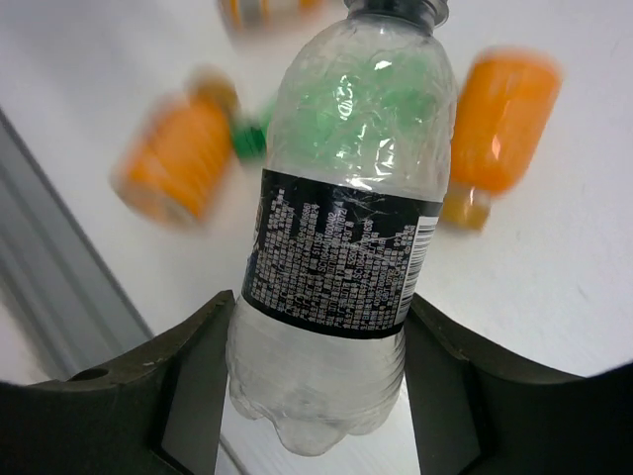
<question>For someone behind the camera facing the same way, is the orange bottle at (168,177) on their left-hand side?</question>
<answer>yes</answer>
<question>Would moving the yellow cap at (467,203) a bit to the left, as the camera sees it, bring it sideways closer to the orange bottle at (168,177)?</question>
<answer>yes</answer>
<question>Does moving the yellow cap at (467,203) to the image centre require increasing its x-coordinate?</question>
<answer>no</answer>
